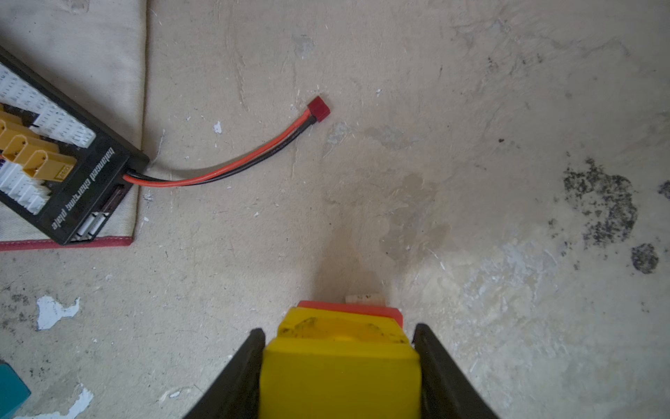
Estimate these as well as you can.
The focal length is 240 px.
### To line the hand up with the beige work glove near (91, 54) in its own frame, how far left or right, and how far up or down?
left: 16.9 cm, up: 10.3 cm

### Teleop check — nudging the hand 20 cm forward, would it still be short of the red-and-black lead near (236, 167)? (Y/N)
N

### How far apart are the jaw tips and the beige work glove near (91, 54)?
23.9 cm

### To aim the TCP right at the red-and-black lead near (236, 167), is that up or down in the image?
up

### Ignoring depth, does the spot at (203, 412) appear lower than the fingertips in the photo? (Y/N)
Y

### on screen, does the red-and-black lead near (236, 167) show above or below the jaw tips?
above

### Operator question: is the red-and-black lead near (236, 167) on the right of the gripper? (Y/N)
N

